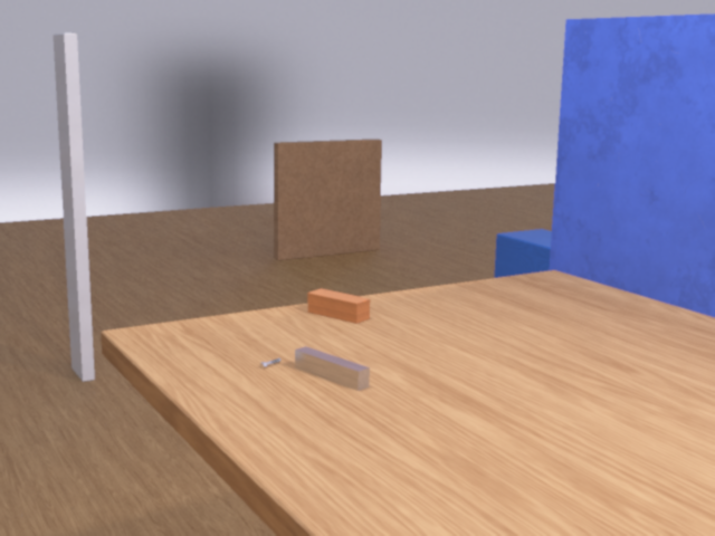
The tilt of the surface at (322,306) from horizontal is 90 degrees.
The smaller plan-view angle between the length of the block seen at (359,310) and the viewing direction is 53 degrees.
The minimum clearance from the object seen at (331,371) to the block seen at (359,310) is 15.8 centimetres.
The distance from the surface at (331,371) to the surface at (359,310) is 20.2 centimetres.
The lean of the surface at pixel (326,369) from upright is 0 degrees.
